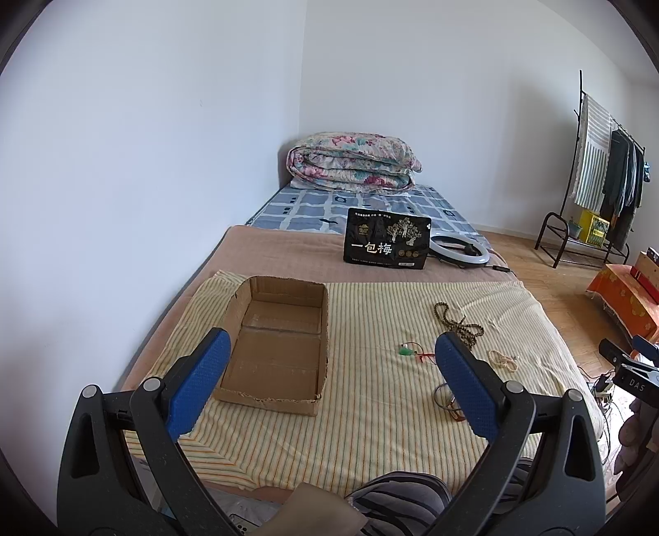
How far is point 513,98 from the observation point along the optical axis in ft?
4.326

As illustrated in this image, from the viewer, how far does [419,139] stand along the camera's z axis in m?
1.636

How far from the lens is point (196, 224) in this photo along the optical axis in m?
0.606

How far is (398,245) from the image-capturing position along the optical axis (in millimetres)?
679

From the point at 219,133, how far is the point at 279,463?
79.7cm

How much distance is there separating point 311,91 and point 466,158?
1.264m

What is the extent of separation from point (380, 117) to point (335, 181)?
2.306 feet

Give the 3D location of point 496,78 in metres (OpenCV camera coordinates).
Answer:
(1.290, -1.415, 1.265)

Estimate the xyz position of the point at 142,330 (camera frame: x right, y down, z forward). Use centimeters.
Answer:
(-38.7, 14.5, 40.5)

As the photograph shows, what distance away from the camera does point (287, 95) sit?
1.237 meters

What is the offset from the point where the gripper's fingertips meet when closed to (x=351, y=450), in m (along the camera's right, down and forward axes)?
(0.030, 0.229, 0.148)

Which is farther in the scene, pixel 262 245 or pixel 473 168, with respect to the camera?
pixel 473 168

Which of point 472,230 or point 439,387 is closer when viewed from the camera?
point 439,387

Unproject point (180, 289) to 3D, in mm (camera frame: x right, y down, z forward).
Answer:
(-373, 72, 553)

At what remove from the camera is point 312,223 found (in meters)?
0.954

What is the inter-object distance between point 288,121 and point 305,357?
140.1 centimetres

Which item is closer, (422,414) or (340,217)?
(422,414)

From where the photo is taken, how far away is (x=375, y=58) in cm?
135.2

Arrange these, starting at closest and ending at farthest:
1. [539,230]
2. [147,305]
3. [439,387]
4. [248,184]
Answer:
[439,387]
[147,305]
[248,184]
[539,230]

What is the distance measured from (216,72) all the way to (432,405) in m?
0.923

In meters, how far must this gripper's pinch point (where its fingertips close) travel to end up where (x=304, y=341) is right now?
0.337

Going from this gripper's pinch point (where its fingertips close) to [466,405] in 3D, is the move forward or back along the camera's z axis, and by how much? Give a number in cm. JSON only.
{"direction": "back", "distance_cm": 5.6}

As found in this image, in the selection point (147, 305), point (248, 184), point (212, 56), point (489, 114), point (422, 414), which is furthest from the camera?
point (489, 114)

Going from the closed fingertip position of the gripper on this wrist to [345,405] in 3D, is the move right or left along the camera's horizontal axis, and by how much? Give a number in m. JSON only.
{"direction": "right", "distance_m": 0.023}

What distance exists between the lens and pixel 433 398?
351 mm

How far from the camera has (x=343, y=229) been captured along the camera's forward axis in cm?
91.1

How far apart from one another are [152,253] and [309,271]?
1.275 feet
